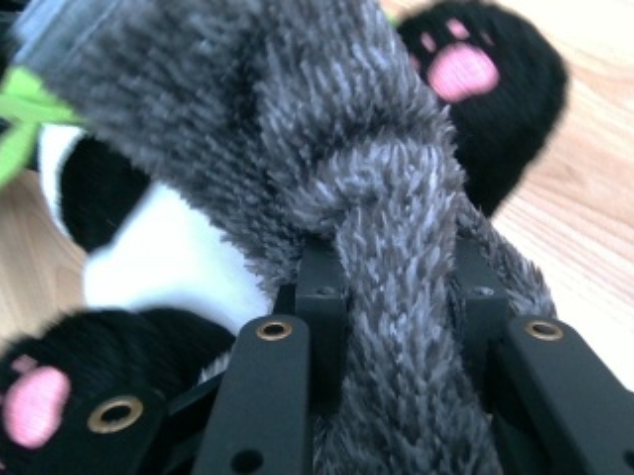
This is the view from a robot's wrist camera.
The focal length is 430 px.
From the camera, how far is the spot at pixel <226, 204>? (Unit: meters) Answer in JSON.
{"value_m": 0.092}

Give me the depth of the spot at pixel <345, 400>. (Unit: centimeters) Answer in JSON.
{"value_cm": 7.5}

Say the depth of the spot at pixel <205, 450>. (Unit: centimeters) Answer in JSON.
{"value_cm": 4.9}

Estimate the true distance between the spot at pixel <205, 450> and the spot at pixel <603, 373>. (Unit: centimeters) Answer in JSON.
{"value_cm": 5.4}

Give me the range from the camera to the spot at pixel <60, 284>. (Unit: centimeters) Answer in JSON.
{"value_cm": 26.3}

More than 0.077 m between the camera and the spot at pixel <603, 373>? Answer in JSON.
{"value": false}

